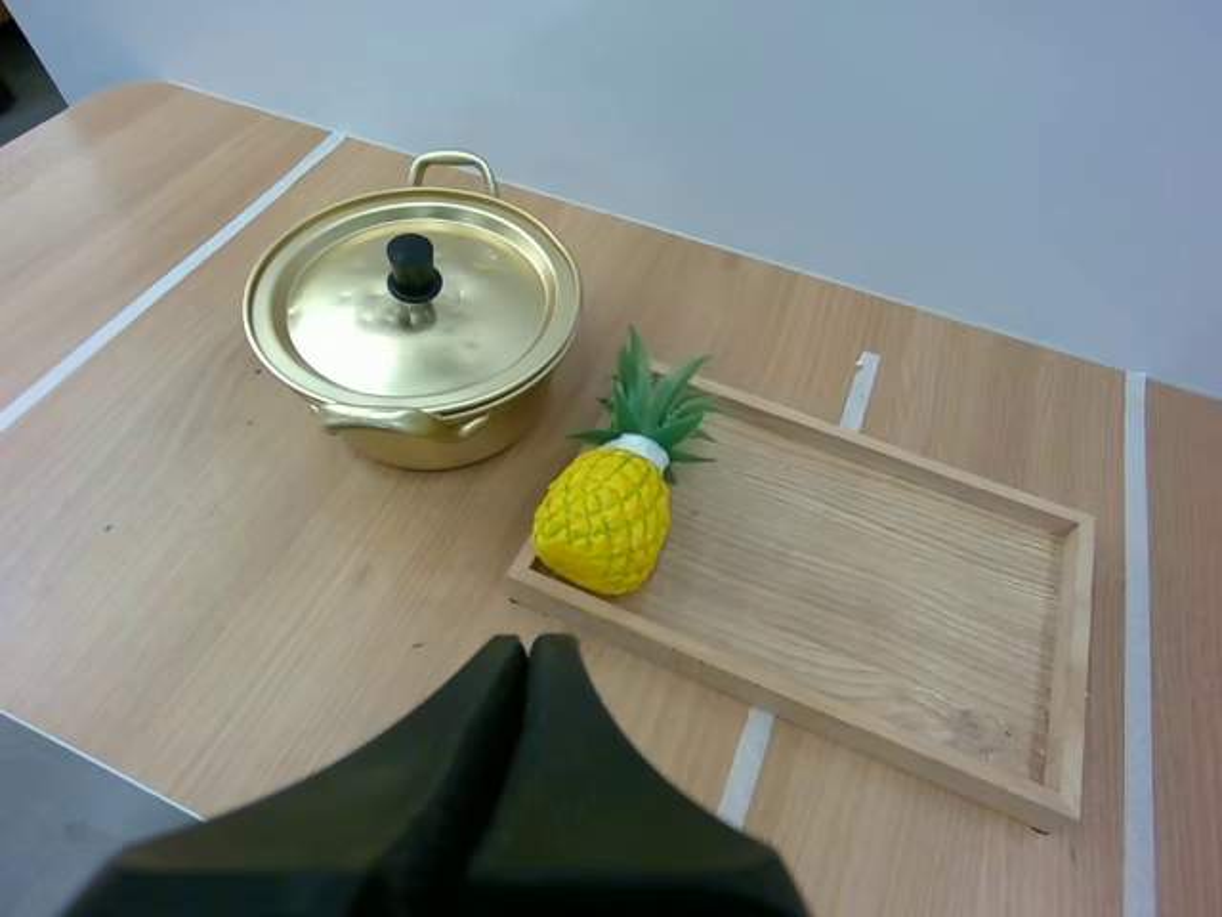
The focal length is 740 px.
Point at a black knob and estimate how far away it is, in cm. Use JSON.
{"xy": [413, 281], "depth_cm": 37.0}
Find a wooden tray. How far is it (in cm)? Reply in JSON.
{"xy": [867, 591], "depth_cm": 36.9}
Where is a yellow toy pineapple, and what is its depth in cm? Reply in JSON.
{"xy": [604, 514], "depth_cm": 32.1}
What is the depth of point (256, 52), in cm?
57.0
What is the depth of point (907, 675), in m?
0.34
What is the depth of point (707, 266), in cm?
52.3
